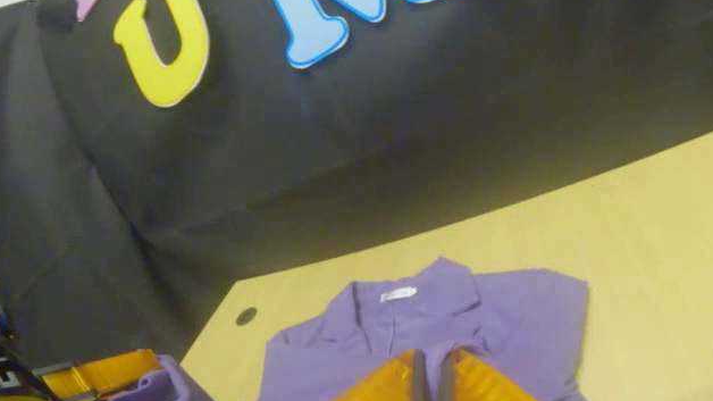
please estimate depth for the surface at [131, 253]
Approx. 35.5 inches
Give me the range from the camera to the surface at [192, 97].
Approx. 22.7 inches
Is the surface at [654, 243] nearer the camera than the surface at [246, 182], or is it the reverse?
The surface at [654, 243]
